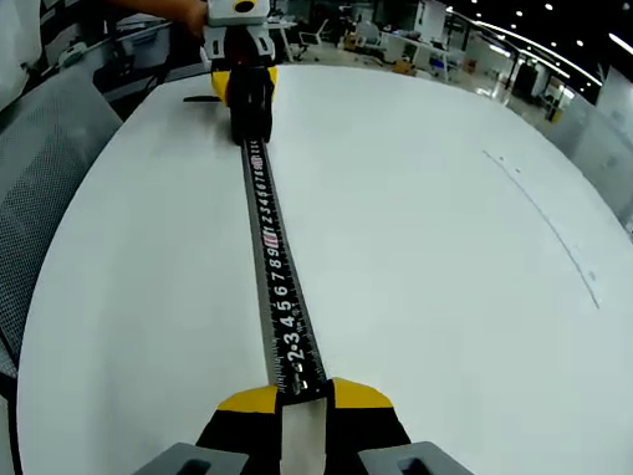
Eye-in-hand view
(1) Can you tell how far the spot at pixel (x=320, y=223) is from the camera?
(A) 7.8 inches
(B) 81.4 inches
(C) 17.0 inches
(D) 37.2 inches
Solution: (A) 7.8 inches
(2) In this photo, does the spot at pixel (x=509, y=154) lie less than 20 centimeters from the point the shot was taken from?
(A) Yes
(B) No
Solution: (B) No
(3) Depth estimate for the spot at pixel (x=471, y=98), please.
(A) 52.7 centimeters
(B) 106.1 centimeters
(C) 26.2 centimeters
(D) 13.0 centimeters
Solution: (A) 52.7 centimeters
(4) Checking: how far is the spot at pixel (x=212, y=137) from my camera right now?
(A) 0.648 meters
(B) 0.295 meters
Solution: (B) 0.295 meters
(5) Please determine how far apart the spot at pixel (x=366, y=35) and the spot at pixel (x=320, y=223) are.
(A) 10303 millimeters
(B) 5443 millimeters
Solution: (B) 5443 millimeters
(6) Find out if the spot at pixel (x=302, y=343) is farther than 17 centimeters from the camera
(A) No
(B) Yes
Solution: (A) No
